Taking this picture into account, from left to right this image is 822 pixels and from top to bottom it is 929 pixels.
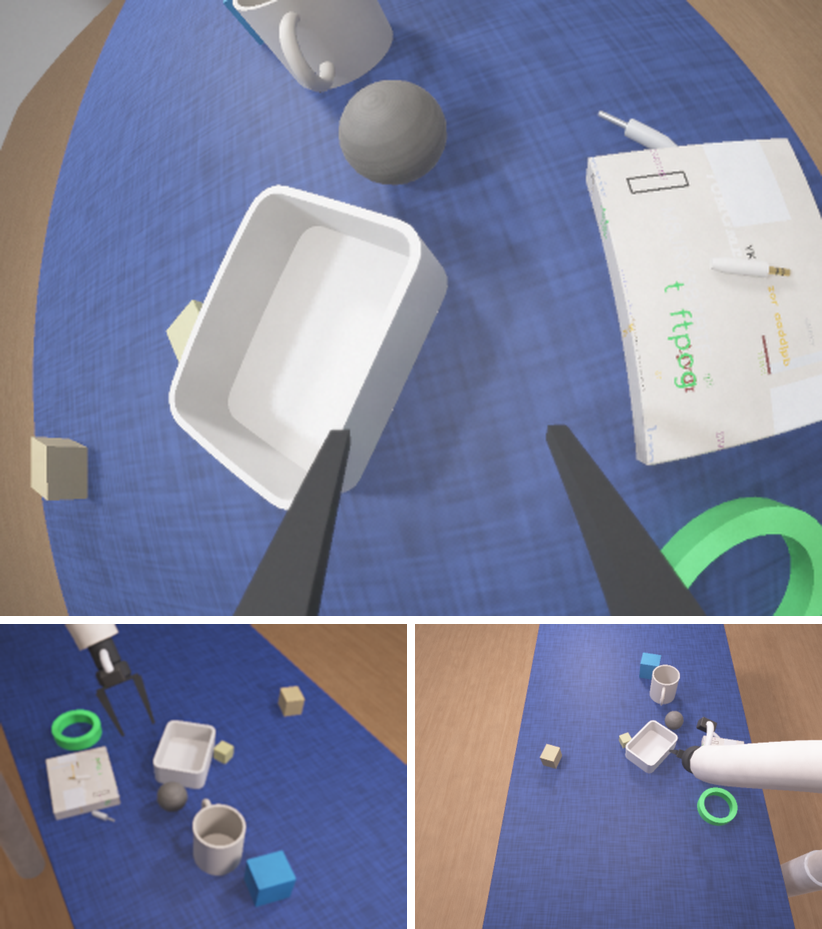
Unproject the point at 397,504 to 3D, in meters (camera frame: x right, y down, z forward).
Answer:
(-0.007, 0.096, 0.190)

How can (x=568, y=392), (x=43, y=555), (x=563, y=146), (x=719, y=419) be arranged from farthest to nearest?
(x=43, y=555)
(x=563, y=146)
(x=568, y=392)
(x=719, y=419)

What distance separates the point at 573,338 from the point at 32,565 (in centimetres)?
261.5

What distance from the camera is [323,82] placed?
228mm

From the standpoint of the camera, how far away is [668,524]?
0.147 meters

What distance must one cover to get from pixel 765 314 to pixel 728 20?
1.351m

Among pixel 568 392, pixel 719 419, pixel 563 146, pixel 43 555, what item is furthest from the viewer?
pixel 43 555

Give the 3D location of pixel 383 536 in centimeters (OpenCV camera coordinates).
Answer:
(-1.4, 11.4, 18.8)

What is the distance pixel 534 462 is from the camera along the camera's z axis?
0.175 meters

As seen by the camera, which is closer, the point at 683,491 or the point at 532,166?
the point at 683,491

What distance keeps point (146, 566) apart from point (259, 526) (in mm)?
133

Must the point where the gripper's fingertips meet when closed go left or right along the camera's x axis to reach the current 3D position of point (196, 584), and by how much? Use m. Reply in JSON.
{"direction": "left", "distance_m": 0.157}

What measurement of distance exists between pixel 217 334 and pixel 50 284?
34.9cm

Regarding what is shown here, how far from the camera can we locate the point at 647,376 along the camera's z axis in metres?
0.148

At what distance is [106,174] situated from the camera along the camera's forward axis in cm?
36.0

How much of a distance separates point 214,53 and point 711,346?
1.562ft

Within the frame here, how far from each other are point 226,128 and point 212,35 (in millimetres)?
180

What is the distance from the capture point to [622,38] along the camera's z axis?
0.684 ft

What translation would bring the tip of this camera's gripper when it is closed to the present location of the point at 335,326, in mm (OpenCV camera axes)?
(-51, -28, 98)

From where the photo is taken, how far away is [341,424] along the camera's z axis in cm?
15.9

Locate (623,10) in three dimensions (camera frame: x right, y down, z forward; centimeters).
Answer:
(14.8, -20.7, 21.3)

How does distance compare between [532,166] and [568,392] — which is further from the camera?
[532,166]

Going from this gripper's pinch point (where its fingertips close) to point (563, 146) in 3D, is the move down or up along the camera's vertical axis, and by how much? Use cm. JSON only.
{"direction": "up", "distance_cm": 12.6}

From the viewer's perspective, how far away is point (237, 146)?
28.7 centimetres

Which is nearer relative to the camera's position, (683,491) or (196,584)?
(683,491)

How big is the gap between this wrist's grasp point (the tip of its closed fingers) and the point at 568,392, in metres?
0.082

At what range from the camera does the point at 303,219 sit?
228 millimetres
